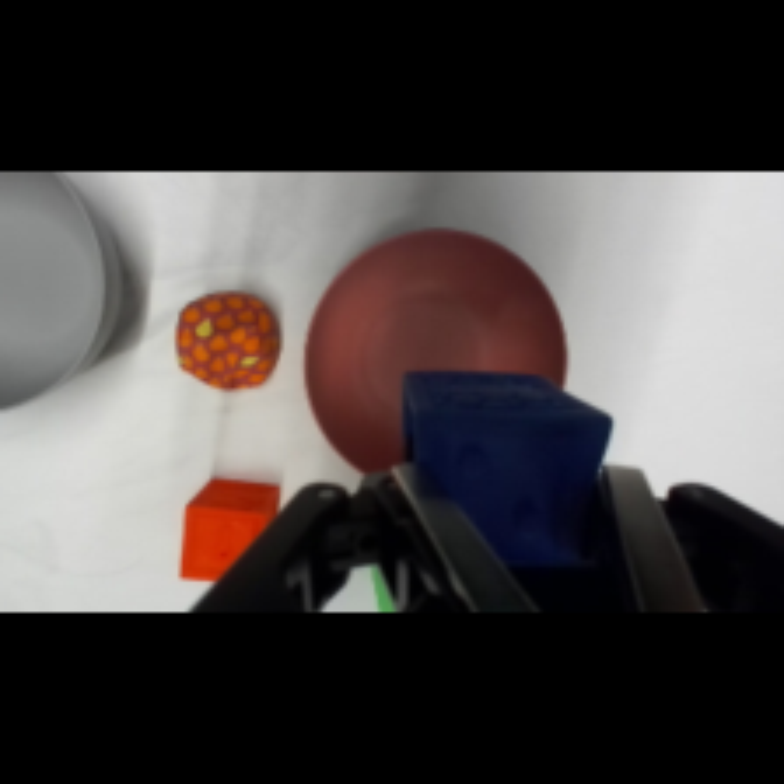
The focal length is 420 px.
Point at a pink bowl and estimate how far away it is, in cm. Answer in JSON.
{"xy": [439, 341], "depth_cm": 32.9}
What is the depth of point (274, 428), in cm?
33.6
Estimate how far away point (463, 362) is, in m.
0.333
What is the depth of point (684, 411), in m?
0.359
